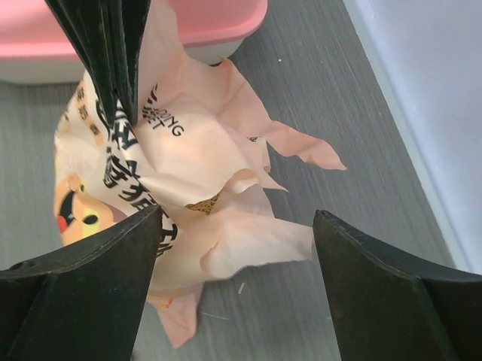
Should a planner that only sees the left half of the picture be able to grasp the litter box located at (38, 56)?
yes
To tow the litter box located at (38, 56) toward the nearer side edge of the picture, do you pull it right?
no
